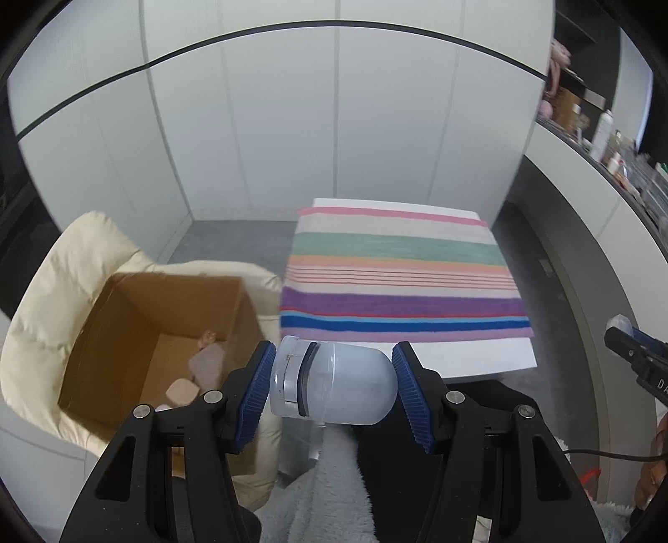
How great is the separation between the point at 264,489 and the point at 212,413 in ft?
1.446

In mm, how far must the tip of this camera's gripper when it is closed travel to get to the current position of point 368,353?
26

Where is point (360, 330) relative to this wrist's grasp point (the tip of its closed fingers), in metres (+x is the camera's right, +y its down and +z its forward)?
(0.056, 0.056, 0.356)

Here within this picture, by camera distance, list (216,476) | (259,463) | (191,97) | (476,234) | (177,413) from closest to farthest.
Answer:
(216,476)
(177,413)
(259,463)
(476,234)
(191,97)

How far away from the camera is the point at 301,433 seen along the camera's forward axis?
74.7 centimetres

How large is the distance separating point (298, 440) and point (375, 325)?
21.06 inches

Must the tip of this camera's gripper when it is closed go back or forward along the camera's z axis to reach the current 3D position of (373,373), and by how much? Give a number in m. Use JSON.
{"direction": "back", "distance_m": 0.027}

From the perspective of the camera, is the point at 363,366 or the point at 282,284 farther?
the point at 282,284

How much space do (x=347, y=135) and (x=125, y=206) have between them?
1.028 meters

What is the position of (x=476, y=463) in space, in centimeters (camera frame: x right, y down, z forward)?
(3.6, 4.5, 4.5)

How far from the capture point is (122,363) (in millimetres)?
372

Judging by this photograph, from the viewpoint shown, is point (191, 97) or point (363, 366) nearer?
point (363, 366)

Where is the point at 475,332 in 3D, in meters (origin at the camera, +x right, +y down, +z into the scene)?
(0.305, 0.104, 0.479)

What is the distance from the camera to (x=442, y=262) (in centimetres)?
59.9

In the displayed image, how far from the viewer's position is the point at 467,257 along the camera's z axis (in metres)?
0.610

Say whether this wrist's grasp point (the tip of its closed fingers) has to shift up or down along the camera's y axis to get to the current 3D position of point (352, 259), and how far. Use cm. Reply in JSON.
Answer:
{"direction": "up", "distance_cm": 9.0}

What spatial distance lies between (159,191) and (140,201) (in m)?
0.153

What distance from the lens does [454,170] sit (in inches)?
40.12

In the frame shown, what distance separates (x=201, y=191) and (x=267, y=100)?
65.5 centimetres

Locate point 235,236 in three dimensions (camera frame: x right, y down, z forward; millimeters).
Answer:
(-525, -254, 1314)

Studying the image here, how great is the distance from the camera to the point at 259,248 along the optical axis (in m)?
1.256

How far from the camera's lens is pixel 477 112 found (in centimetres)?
76.8

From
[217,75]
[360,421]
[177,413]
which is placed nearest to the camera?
[177,413]

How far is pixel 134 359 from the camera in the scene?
0.408 meters

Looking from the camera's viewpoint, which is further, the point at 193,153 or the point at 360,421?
the point at 193,153

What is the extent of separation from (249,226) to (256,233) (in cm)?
8.8

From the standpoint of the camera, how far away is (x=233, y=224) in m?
1.376
